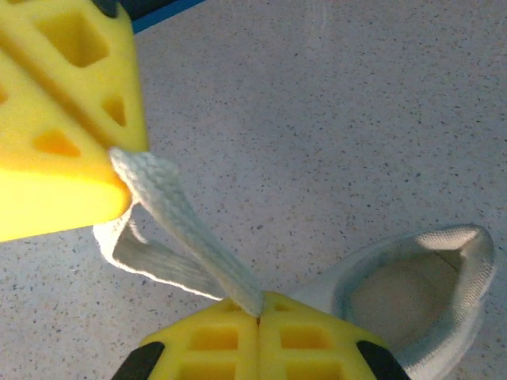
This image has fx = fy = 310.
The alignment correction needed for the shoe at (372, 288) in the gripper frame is 8.1 cm to the right and 8.4 cm down.
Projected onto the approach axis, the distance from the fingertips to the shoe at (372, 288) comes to 9.7 cm.
